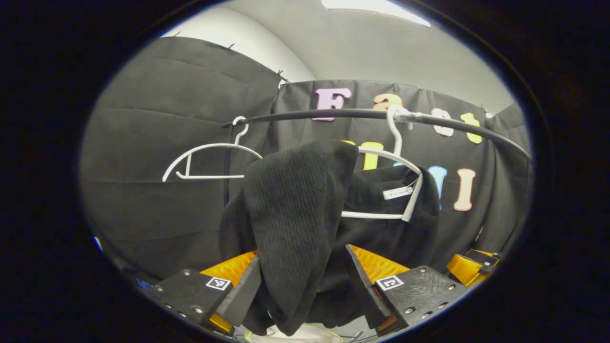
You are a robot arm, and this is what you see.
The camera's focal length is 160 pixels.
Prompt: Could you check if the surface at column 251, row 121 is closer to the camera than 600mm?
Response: yes

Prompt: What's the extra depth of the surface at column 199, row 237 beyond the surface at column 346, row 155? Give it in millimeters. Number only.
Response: 580

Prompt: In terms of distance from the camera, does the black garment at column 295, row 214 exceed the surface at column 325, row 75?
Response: no

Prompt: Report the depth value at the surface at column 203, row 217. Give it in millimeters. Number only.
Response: 775

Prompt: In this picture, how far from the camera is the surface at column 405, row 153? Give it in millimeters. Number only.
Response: 800

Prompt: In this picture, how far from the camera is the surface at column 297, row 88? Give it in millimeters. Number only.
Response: 1137

